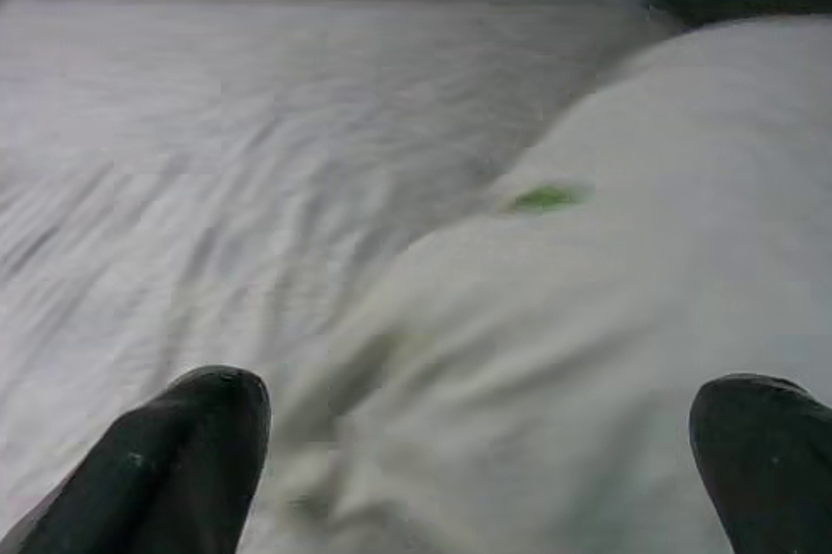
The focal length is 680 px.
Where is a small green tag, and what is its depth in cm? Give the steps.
Position in the image: (544, 198)
Opposite edges: (506, 208), (582, 189)
Size in the image = √((582 - 506)² + (208 - 189)²) = 78 px
Actual size ≈ 3.9 cm
Distance from the camera = focal length × actual size / size in the image = 680 × 3.9 / 78 = 34.0 cm
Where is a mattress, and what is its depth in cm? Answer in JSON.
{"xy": [151, 186], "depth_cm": 64.2}
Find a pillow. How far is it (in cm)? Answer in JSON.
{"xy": [754, 206], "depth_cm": 30.3}
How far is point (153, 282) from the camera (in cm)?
51.6
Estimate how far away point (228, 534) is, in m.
0.087
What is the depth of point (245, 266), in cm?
53.4
